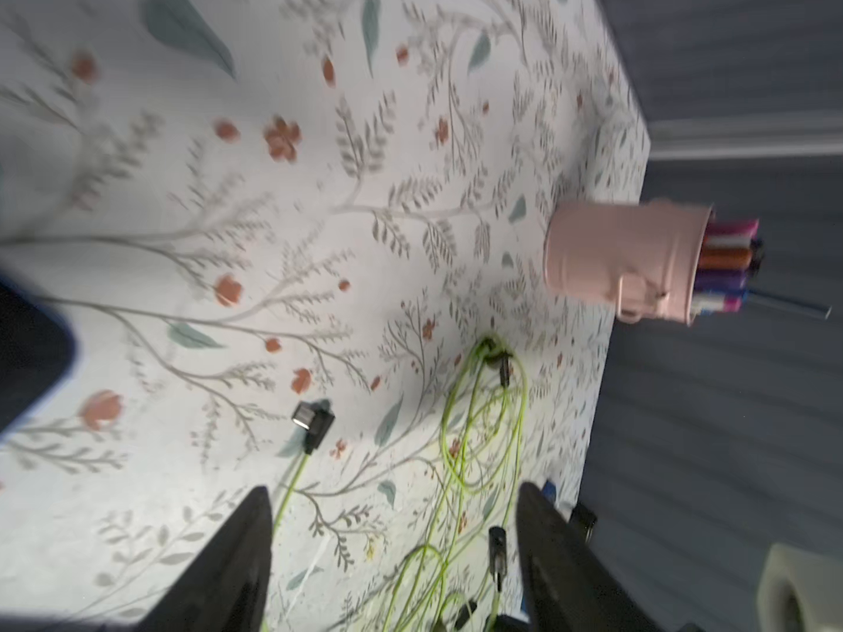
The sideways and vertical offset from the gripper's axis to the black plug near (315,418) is 36 mm left and 55 mm down.
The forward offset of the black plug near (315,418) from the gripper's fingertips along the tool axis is 81 mm.
